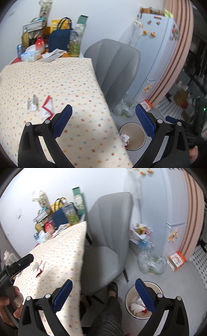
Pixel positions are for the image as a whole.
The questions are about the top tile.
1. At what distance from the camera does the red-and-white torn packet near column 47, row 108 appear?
17.0cm.
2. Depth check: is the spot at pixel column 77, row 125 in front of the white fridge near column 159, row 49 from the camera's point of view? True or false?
True.
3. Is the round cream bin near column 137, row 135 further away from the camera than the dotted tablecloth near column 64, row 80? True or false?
True.
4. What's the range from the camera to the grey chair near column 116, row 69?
58.3cm.
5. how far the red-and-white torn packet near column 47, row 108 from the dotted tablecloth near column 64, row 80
14.9cm.
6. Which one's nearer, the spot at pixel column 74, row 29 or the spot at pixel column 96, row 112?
The spot at pixel column 96, row 112.
